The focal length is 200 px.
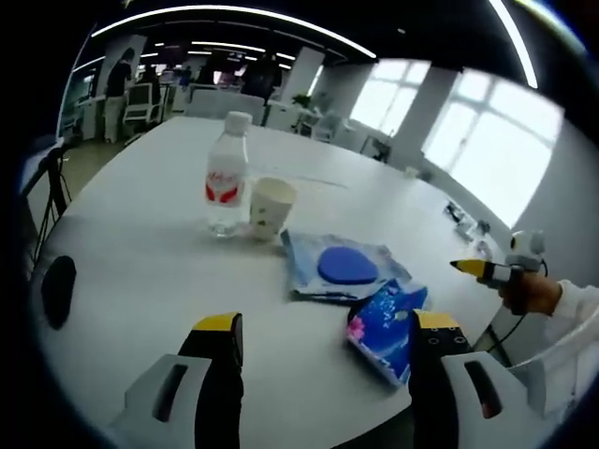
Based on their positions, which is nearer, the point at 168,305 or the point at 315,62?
the point at 168,305

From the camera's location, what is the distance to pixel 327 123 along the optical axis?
2.875m

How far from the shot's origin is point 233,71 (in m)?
2.135

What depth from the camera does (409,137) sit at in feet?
8.801

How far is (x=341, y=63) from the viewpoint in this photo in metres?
4.136

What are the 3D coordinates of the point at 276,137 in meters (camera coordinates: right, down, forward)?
(-0.202, -0.440, 0.851)

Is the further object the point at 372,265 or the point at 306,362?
the point at 372,265

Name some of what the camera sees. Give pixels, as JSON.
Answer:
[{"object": "white table", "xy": [140, 235]}]

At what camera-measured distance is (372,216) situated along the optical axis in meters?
0.531

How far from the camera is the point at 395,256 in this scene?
0.415 m

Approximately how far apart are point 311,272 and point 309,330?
0.290ft

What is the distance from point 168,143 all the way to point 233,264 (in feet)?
1.713

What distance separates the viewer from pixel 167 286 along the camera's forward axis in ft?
0.584

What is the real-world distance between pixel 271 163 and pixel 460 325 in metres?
0.654

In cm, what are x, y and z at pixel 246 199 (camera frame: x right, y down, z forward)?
(-14.5, -6.1, 37.6)

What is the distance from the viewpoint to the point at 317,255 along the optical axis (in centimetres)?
31.3

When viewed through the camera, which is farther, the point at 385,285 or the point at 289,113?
the point at 289,113

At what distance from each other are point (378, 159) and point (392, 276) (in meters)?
2.933
